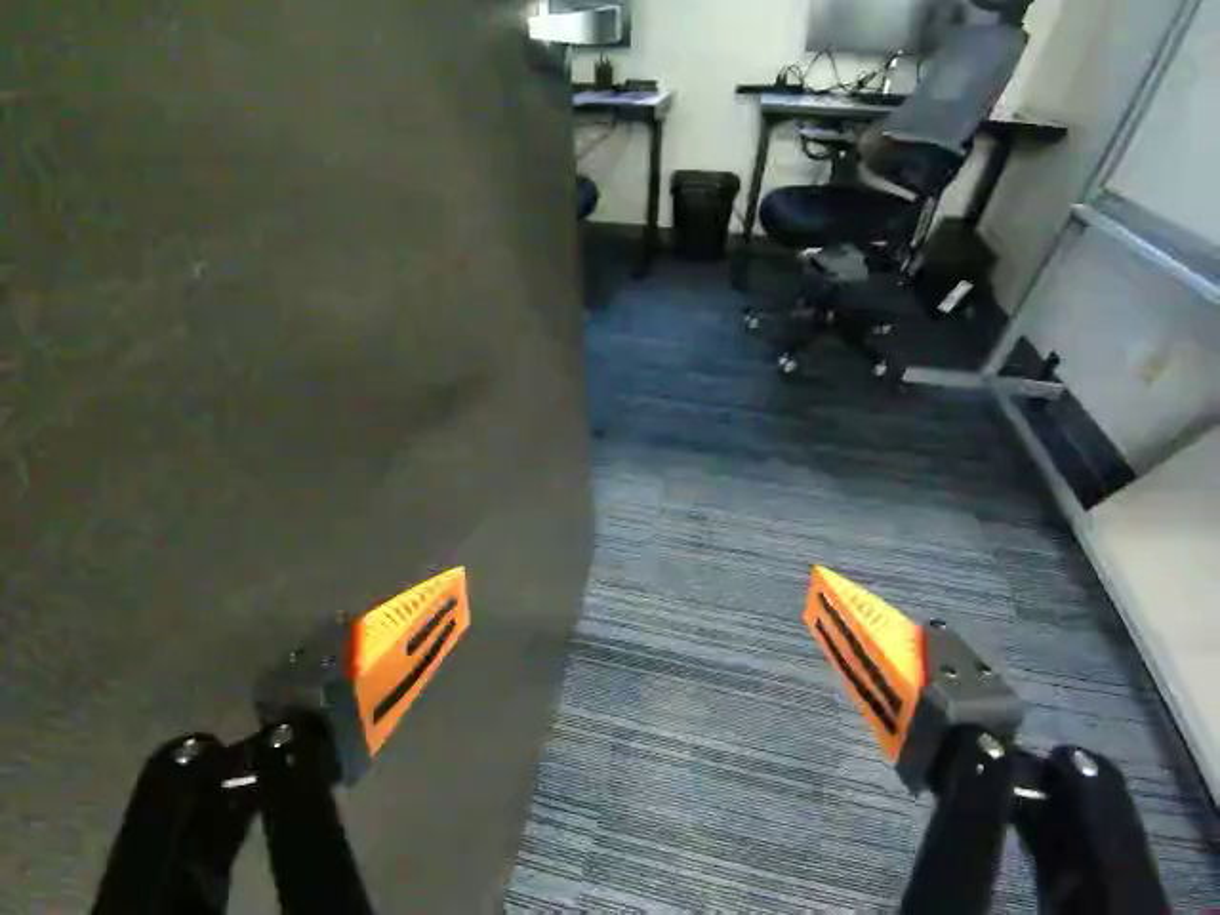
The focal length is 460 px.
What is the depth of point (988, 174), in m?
2.16
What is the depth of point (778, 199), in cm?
161.5
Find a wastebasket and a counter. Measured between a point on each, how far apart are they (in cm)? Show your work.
Wastebasket: at (704, 212), depth ≈ 244.4 cm
Counter: at (818, 107), depth ≈ 180.8 cm
Gap across the image ≈ 36.0 cm
Depth gap = 244.4 - 180.8 = 63.6 cm
Straight-line distance = √(gap across the image² + depth gap²) = √(36.0² + 63.6²) = 73.1 cm
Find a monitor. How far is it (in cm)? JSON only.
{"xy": [868, 25], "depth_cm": 188.5}
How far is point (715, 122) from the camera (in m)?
2.35
